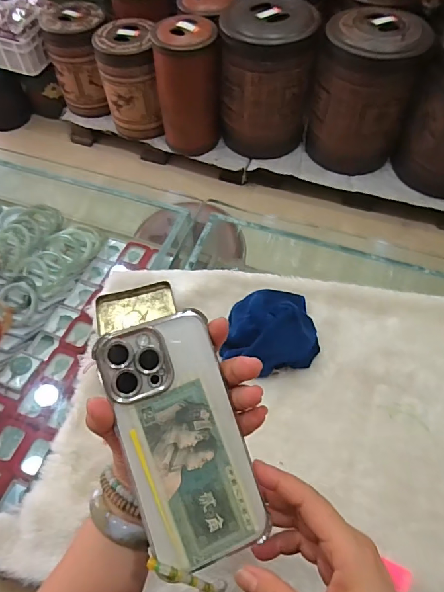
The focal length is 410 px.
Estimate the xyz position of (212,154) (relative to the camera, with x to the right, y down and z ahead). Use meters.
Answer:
(-0.047, -0.669, 1.945)

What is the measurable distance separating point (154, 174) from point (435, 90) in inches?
51.37

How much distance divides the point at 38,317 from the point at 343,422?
52.6cm

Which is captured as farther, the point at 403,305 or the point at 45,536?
the point at 403,305

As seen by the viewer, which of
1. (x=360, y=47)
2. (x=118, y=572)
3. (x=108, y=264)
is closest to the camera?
(x=118, y=572)

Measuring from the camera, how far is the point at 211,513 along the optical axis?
0.27 m

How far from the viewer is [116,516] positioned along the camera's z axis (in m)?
0.32

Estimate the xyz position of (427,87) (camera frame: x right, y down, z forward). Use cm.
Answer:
(72.6, -73.5, 145.6)

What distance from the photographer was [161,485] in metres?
0.27

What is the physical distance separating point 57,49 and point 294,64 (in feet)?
3.61

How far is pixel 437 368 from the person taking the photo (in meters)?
0.55

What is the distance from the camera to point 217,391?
28.7 cm

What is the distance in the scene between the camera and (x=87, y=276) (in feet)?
2.64

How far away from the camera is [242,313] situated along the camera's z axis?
567mm

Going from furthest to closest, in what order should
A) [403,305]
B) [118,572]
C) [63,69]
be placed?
[63,69], [403,305], [118,572]

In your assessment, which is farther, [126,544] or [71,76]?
[71,76]

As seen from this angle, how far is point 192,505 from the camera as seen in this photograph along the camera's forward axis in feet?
0.89

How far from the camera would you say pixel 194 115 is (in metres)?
1.80

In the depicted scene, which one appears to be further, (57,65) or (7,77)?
(7,77)

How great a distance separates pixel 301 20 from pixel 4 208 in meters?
1.29

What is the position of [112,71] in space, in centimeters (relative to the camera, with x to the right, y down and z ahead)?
(-46.8, -95.6, 174.6)

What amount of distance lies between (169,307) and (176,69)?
141.8 centimetres

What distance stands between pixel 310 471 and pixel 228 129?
1602 mm
